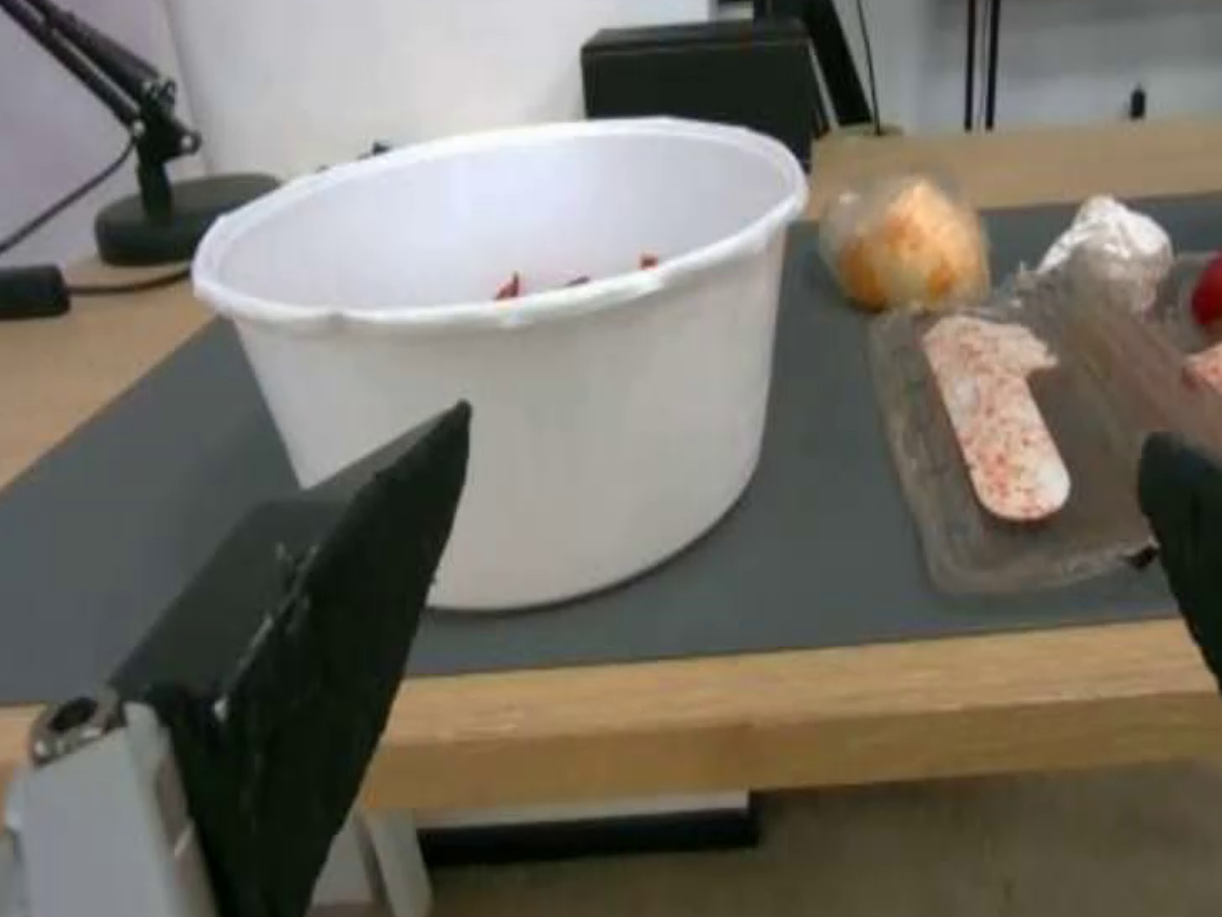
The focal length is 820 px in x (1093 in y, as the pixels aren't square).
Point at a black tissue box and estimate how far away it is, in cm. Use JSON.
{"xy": [699, 69], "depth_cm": 71.1}
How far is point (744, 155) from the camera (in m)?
0.37
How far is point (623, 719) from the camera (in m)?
0.25
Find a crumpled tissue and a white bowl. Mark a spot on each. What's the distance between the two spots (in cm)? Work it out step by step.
Crumpled tissue: pixel (1115, 244), depth ~ 46.6 cm
White bowl: pixel (512, 345), depth ~ 25.8 cm
Offset across the image ~ 29.5 cm
Depth offset = 46.6 - 25.8 = 20.8 cm
Total distance = sqrt(offset across the image**2 + depth offset**2) = sqrt(29.5**2 + 20.8**2) = 36.1 cm
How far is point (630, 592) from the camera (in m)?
0.30
